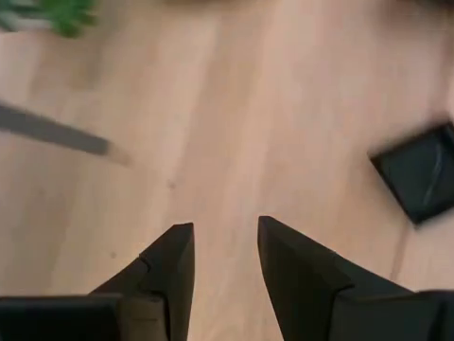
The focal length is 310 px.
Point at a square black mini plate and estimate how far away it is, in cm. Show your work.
Pixel: (430, 167)
Edge pixels: (414, 136), (450, 208)
Span in the image = √((450 − 414)² + (208 − 136)²) = 80 px
Real span ≈ 5.9 cm
Depth = focal length × real span ÷ span in the image = 310 × 5.9 ÷ 80 = 22.9 cm
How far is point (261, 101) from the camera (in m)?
0.270
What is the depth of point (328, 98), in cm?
25.8
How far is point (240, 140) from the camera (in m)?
0.271
